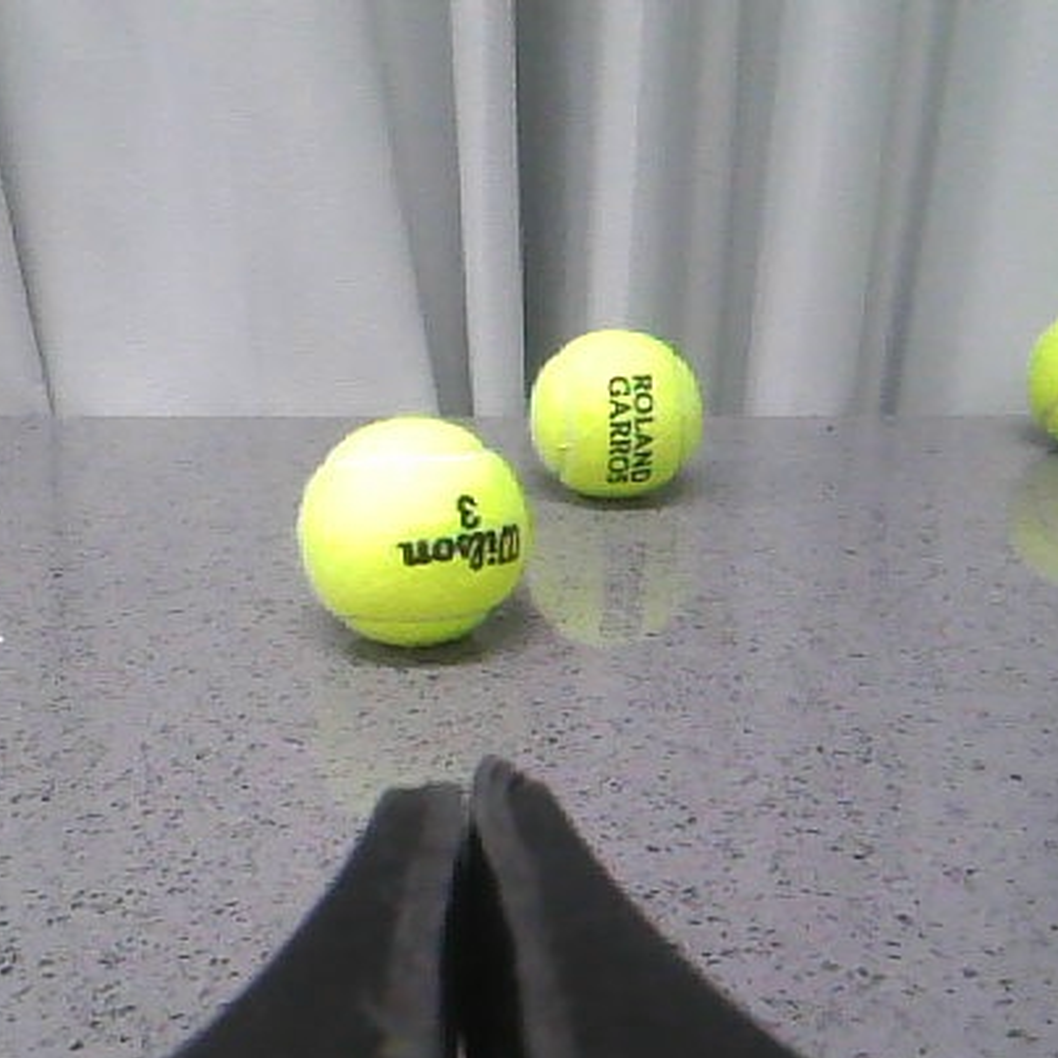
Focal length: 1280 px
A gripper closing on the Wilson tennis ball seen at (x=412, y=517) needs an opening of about 6.5 cm.
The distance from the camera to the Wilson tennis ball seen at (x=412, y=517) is 35.4 cm.
